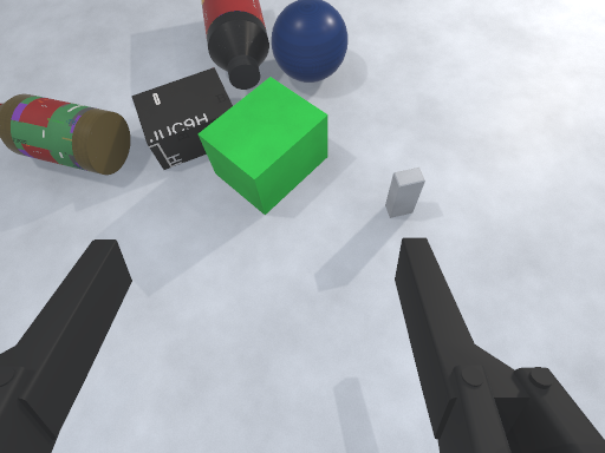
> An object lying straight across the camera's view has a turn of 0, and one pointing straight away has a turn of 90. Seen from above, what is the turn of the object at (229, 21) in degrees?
78°
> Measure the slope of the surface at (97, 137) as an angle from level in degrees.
90°
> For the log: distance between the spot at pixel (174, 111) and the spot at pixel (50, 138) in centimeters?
10.4cm
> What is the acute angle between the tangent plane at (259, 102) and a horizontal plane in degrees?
0°
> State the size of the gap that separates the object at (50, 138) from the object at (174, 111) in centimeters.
1.4cm
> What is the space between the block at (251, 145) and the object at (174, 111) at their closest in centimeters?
0.7cm
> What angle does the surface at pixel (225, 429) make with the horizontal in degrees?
0°
